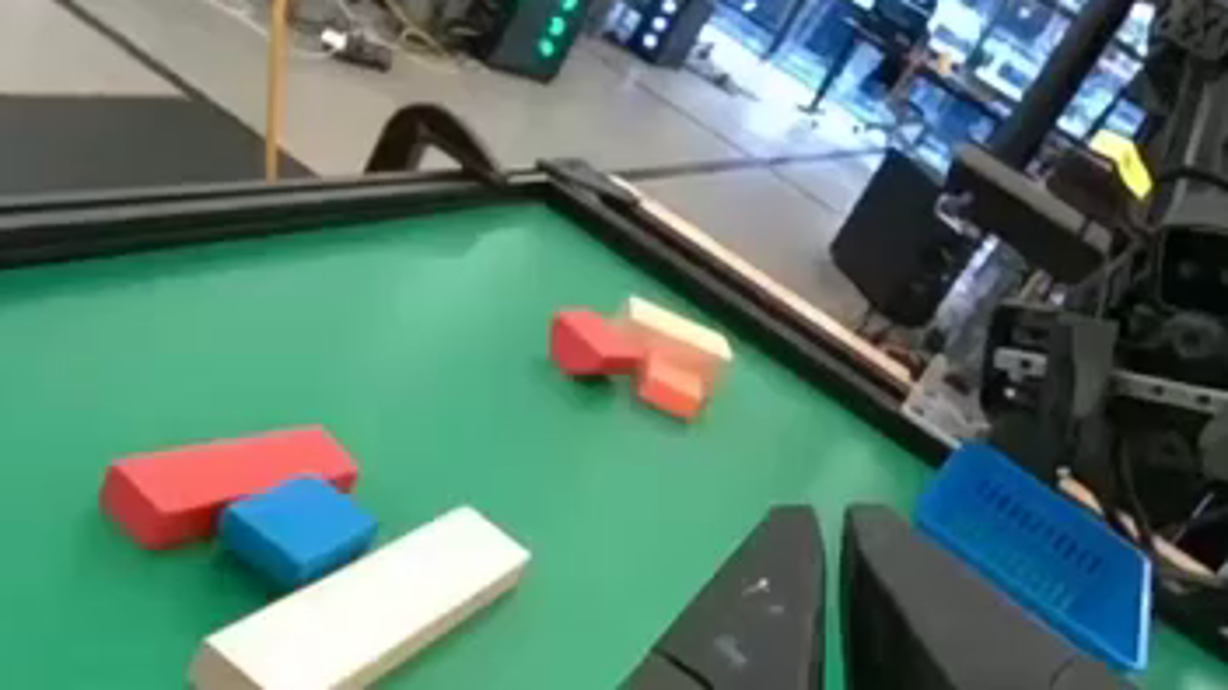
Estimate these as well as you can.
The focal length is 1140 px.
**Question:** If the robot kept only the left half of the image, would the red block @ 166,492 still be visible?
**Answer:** yes

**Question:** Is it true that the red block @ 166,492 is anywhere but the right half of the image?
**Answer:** yes

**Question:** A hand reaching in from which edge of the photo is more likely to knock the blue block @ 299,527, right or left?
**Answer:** left

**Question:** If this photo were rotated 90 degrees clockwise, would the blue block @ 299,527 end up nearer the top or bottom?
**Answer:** top

